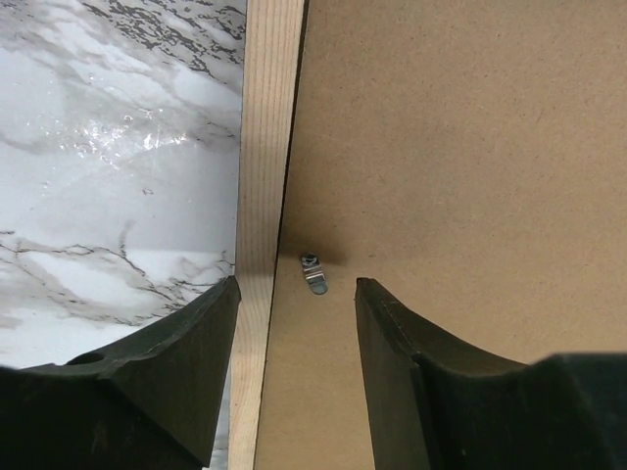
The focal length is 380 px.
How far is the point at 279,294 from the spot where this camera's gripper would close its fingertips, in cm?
2.8

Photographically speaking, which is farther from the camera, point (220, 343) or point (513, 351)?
point (513, 351)

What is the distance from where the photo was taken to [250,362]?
0.591ft

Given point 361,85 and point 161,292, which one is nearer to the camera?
point 361,85

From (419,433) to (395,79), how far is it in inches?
4.34

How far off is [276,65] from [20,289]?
14.5 centimetres

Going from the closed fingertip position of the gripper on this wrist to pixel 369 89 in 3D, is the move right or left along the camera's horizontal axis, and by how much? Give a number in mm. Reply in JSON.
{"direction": "right", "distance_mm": 25}

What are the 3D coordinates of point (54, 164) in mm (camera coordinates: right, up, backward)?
(-94, 27, -136)

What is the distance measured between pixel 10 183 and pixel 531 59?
19.1 cm

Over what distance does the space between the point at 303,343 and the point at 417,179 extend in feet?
0.322

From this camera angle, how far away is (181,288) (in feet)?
0.569

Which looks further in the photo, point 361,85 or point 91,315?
point 91,315

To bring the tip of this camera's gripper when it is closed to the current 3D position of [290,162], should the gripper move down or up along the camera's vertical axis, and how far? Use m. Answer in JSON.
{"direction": "up", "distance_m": 0.048}

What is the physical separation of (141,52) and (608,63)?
16.1 cm

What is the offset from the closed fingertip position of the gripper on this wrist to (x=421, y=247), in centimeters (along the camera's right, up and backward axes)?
(5.3, 1.5, -2.0)

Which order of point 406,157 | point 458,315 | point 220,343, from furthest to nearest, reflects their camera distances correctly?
point 458,315 → point 406,157 → point 220,343

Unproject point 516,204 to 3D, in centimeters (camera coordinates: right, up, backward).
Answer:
(8.6, 1.5, -16.3)

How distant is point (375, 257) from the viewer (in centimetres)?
17.0

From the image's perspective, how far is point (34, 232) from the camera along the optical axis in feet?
0.491

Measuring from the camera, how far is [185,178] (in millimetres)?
146

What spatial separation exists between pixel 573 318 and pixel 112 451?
0.735 feet

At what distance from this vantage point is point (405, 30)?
123 mm

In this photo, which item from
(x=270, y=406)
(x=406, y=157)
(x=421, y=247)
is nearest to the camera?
(x=406, y=157)

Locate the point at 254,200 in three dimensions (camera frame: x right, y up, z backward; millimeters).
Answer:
(-22, 14, -138)

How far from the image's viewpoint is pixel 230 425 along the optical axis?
0.668ft

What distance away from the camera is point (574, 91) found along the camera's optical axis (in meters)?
0.140

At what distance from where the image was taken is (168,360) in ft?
0.247
